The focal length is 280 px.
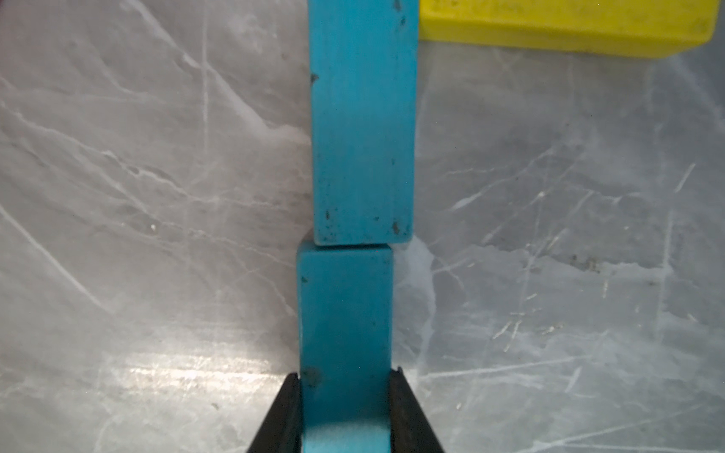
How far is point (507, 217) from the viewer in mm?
106

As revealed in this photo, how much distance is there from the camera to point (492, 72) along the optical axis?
3.82 inches

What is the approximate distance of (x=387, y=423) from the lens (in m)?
0.092

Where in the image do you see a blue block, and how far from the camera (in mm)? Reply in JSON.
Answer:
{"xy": [345, 322], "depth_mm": 86}

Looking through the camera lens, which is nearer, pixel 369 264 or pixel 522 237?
pixel 369 264

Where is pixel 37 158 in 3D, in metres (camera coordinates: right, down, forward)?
(-0.099, -0.019, 0.081)

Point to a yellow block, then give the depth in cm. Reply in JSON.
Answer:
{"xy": [565, 13], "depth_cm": 8.3}

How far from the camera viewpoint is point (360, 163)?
8.1 cm

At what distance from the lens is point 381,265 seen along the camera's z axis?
8.5 centimetres

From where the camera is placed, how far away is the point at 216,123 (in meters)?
0.087

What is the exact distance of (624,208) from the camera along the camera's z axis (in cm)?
11.3

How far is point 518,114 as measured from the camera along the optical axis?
0.101 metres

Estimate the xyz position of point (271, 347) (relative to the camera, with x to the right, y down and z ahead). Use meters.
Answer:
(-0.033, 0.041, 0.101)

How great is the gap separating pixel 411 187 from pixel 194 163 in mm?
68

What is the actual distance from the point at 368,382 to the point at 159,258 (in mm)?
78

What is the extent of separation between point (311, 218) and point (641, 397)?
0.158 metres

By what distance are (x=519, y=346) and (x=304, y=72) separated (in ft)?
0.404

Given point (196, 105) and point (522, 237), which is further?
point (522, 237)
